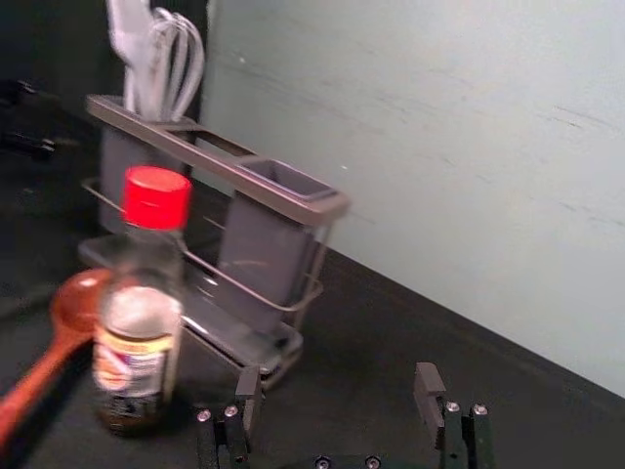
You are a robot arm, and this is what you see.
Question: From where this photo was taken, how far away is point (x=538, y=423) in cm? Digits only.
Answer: 37.7

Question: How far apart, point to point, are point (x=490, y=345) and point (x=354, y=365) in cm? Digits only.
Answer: 20.0

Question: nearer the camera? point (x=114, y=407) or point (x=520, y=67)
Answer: point (x=114, y=407)

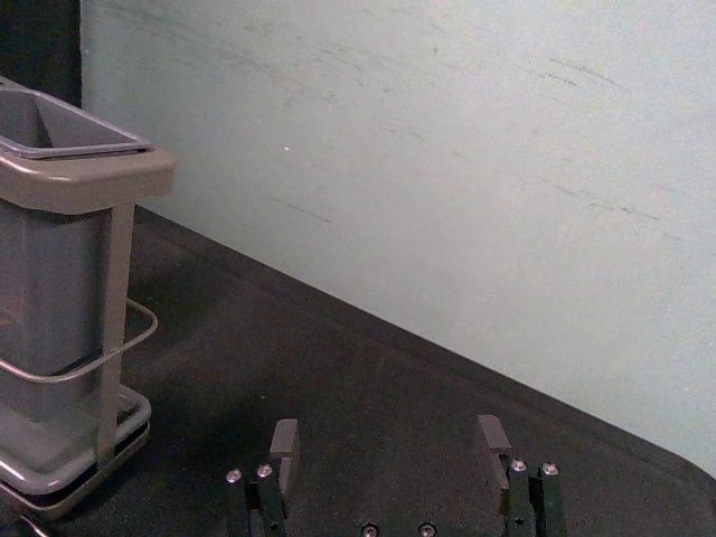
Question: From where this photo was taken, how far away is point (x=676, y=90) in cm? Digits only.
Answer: 52.6

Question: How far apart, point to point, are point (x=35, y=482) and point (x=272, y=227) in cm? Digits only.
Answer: 60.8

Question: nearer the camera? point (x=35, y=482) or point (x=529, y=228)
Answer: point (x=35, y=482)

